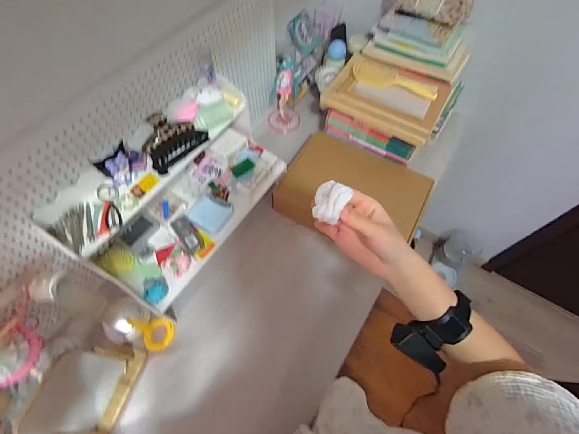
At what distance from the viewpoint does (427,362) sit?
38.8 cm

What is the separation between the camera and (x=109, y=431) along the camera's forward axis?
59.9cm

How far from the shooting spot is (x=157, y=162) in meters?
0.611

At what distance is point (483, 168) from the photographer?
1457mm

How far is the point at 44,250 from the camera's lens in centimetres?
56.2

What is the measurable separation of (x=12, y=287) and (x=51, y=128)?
0.981 feet

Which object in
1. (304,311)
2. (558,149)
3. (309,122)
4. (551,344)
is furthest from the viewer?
(551,344)

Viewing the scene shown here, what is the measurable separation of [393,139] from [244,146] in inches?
15.54

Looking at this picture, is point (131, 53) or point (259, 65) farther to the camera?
point (259, 65)

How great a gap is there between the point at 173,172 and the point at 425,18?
786 mm

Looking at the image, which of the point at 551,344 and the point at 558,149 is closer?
the point at 558,149

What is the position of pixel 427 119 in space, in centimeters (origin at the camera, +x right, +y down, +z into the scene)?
(33.8, -24.1, 74.6)

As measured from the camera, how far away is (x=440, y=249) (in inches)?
58.92

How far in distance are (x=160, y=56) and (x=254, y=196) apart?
34.0 cm

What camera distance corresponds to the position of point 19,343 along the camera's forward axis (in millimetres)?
532

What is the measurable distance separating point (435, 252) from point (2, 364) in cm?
158.4

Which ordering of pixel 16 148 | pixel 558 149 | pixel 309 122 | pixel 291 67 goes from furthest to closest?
pixel 558 149 → pixel 309 122 → pixel 291 67 → pixel 16 148

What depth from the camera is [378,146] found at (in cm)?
83.6

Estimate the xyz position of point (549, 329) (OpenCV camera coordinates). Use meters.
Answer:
(1.106, 0.478, 1.291)

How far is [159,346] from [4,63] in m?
0.578

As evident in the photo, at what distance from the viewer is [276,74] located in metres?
0.913

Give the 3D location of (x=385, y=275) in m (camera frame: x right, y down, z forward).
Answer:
(0.120, 0.074, 0.380)

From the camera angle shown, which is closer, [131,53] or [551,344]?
[131,53]
